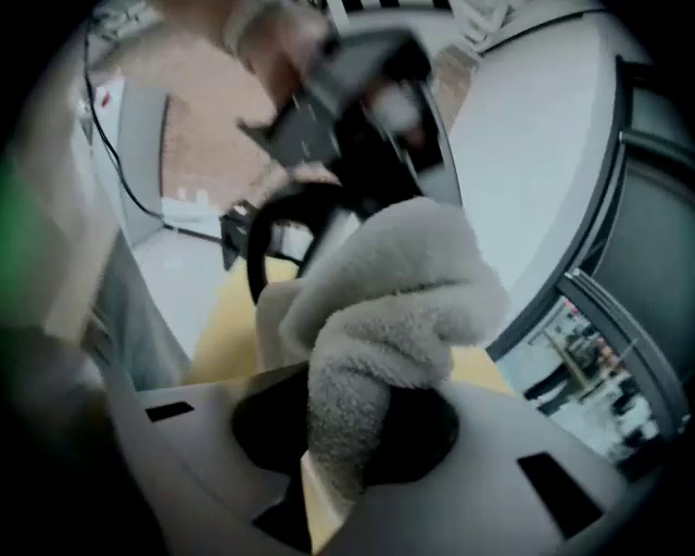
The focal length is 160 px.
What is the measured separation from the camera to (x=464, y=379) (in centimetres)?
25.3

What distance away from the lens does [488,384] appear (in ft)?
0.820

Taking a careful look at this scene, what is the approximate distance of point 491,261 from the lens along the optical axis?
0.556 metres

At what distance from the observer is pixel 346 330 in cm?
7.1

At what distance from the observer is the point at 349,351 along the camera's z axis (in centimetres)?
6.7

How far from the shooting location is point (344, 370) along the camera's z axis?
6.7 centimetres
